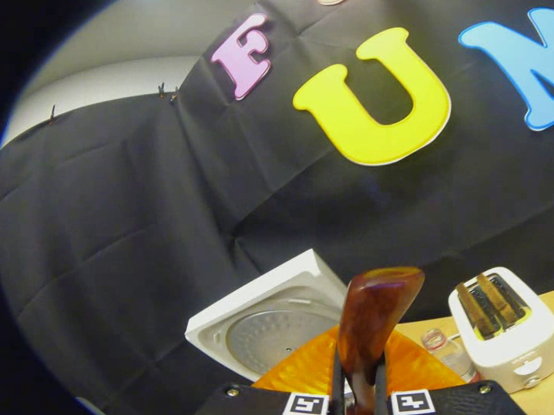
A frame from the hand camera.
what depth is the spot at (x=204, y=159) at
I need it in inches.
approx. 34.8in
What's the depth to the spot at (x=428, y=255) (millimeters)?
approx. 476mm
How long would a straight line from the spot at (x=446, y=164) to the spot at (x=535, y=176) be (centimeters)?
approx. 19.7cm
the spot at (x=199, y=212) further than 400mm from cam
yes
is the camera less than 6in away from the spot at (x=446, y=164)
no
